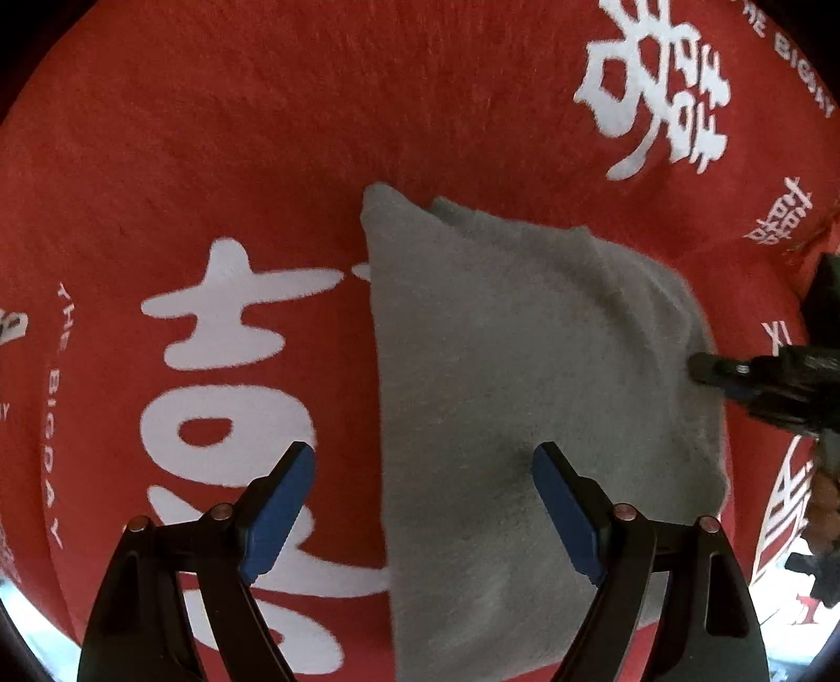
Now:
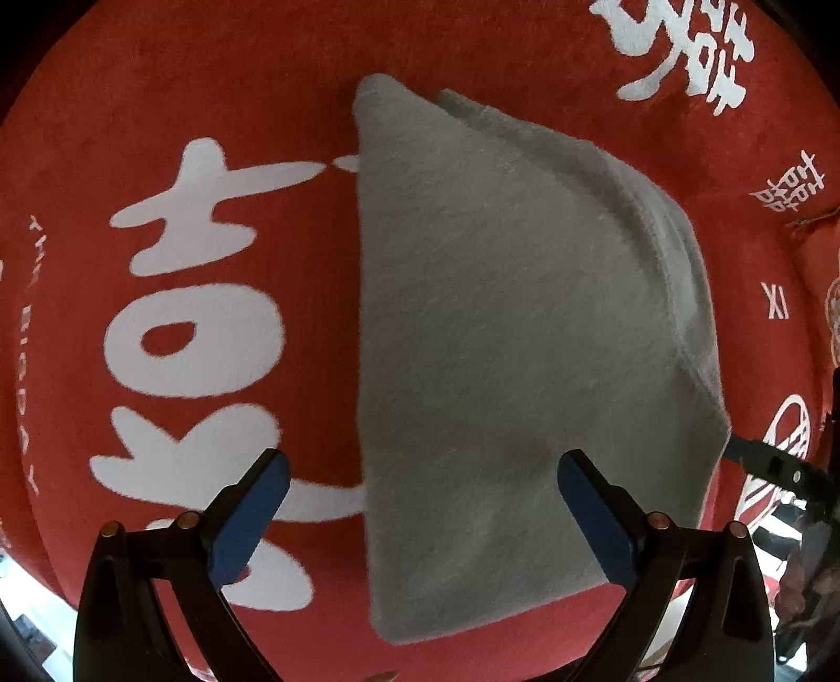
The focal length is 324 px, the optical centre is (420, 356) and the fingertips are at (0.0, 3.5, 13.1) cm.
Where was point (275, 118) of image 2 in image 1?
[295, 225]
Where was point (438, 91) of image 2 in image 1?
[433, 200]
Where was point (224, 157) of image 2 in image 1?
[249, 259]
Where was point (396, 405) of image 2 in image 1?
[413, 488]
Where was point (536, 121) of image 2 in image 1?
[527, 218]
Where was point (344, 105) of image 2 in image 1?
[356, 215]
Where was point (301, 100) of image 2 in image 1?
[318, 208]
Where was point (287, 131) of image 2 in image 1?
[307, 238]
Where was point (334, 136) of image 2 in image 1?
[350, 245]
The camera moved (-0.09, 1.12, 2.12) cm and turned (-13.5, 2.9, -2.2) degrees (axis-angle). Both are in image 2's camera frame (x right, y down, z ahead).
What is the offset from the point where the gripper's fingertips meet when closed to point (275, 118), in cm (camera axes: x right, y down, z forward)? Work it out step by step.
Same point in image 1: (295, 225)
Lens distortion: too large to triangulate
Depth ≈ 14.3 cm
Right of the camera ≈ -8.8 cm
Down from the camera ≈ -14.5 cm
From the fingertips = (right, down, depth) - fingertips = (-8.8, -14.5, 14.3) - (0.0, 3.5, 13.1) = (-8.8, -18.0, 1.2) cm
Is that point where the fingertips would close? no
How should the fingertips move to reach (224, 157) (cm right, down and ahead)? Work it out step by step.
Same point in image 1: (249, 259)
Lens distortion: too large to triangulate
Depth ≈ 13.9 cm
Right of the camera ≈ -11.6 cm
Down from the camera ≈ -11.8 cm
From the fingertips = (right, down, depth) - fingertips = (-11.6, -11.8, 13.9) - (0.0, 3.5, 13.1) = (-11.6, -15.3, 0.8) cm
Is that point where the fingertips would close? no
